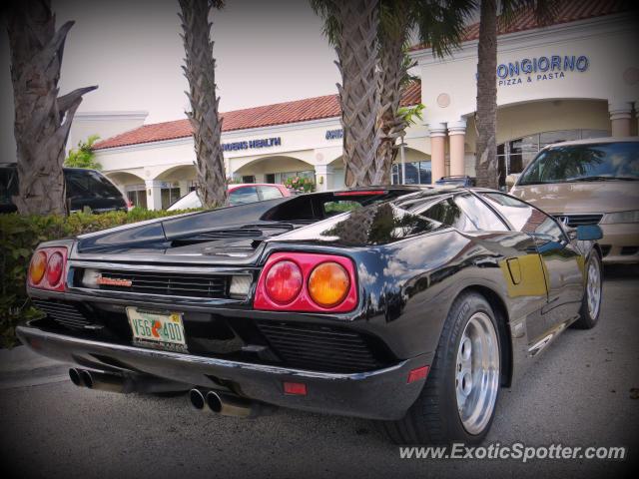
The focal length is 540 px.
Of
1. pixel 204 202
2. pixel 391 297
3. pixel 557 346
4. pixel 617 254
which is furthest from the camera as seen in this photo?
pixel 204 202

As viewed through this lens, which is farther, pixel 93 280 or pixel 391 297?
pixel 93 280

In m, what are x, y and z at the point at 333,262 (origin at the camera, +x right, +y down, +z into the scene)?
(0.05, 0.09, 2.02)

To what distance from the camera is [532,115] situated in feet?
69.4

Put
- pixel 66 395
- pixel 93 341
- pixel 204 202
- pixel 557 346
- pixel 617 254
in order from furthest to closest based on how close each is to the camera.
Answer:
pixel 204 202 > pixel 617 254 > pixel 557 346 > pixel 66 395 > pixel 93 341

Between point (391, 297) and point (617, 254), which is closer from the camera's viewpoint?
point (391, 297)

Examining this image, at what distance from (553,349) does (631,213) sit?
3.12 meters

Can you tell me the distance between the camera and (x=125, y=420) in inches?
118

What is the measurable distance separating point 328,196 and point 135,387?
1709mm

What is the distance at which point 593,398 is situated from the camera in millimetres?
3117

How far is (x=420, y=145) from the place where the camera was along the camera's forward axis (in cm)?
2205

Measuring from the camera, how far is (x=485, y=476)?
2.30 metres

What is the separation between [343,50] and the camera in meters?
6.96

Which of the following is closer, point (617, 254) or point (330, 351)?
point (330, 351)

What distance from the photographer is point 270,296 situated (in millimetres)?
2053

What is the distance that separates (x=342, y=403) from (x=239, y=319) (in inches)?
20.1

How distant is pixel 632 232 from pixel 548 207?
0.94 metres

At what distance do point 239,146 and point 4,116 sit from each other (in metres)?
19.5

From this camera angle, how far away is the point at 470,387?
2.61 m

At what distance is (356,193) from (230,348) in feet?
5.07

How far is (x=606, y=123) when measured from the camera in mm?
19750

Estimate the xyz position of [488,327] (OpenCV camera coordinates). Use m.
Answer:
(0.83, 0.43, 2.65)

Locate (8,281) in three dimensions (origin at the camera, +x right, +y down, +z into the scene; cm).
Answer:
(-250, 34, 435)
